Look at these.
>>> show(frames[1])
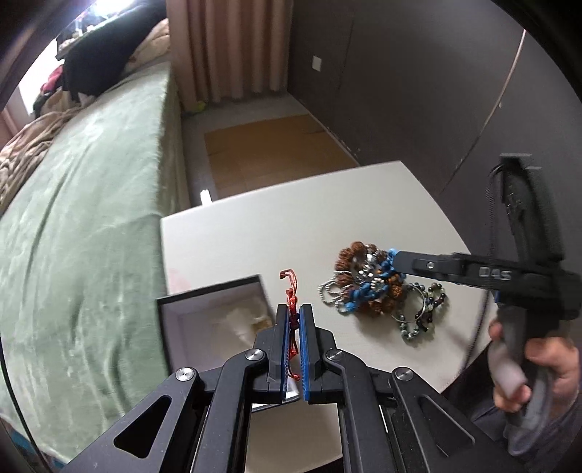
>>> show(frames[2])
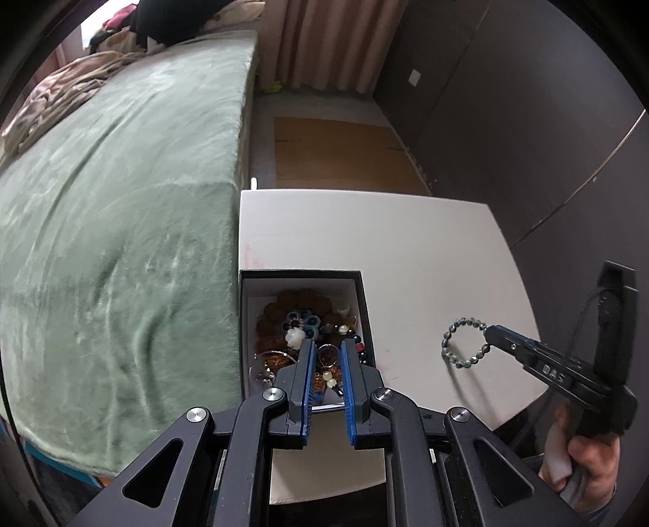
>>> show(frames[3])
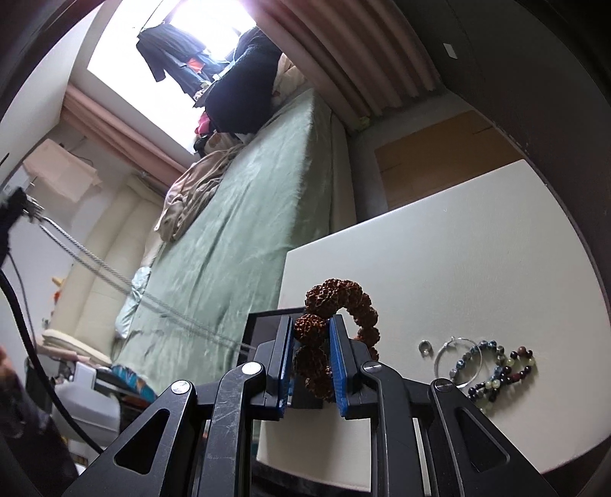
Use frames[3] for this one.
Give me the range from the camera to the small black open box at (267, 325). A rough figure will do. 12 inches.
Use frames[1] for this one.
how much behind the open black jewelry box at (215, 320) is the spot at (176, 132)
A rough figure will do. 21 inches.
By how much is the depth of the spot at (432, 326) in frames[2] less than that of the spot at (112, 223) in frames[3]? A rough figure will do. 54 inches.
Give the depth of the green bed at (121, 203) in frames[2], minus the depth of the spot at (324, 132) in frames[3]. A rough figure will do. -27 inches.
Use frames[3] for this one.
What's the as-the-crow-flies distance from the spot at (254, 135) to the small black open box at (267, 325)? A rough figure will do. 57 inches.
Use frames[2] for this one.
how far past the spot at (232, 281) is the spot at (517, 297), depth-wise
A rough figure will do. 3 inches.
